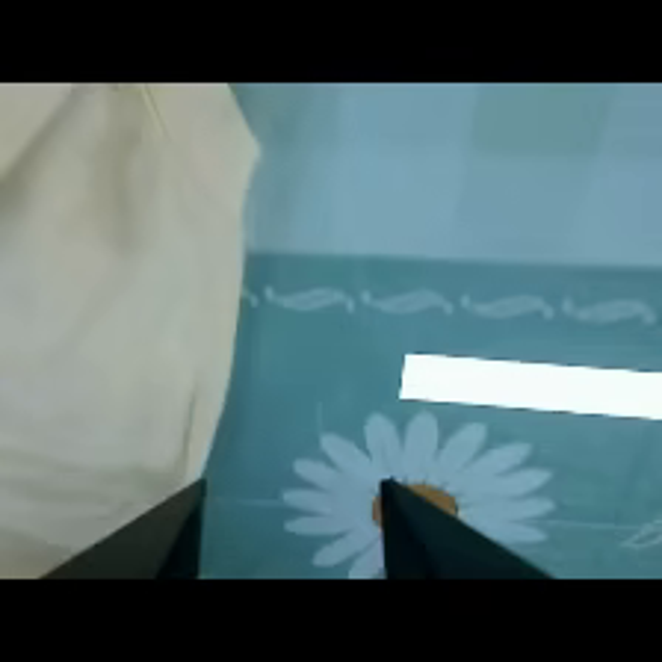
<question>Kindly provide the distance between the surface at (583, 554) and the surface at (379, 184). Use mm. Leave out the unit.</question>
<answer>221</answer>
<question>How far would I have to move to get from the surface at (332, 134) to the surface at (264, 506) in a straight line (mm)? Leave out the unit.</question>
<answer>189</answer>
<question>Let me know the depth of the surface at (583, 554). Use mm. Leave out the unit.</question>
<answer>341</answer>
